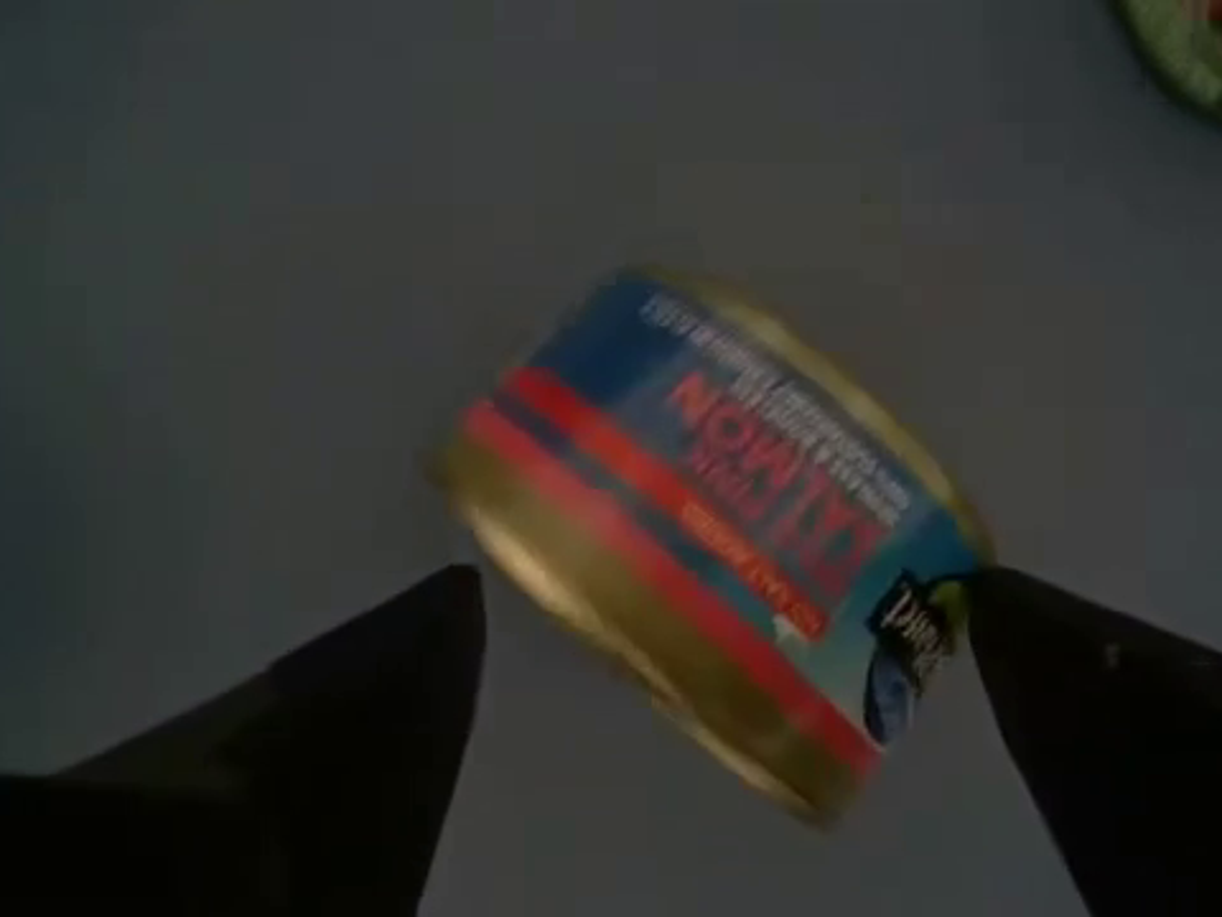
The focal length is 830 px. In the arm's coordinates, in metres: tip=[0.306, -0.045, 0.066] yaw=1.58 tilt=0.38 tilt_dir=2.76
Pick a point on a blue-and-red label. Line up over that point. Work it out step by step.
Blue-and-red label: pixel (709, 533)
Spot straight below the gripper: (738, 610)
Error right in the image ≈ -0.007 m
Error up in the image ≈ 0.011 m
Image right, in the arm's axes = (cos(yaw), sin(yaw)) = (cos(1.58), sin(1.58)) = (-0.009, 1.000)
Image up, in the arm's axes = (-sin(yaw), cos(yaw)) = (-1.000, -0.009)
Move = error right × image right + error up × image up = -0.007 × (-0.009, 1.000) + 0.011 × (-1.000, -0.009) = (-0.011, -0.007) m
Goal = tip + move = (0.306, -0.045) + (-0.011, -0.007) = (0.295, -0.052) m
Distance to move = √((-0.011)² + (-0.007)²) = 0.013 m
Already lined up (within 0.02 m)? 0.013 < 0.02, so yes
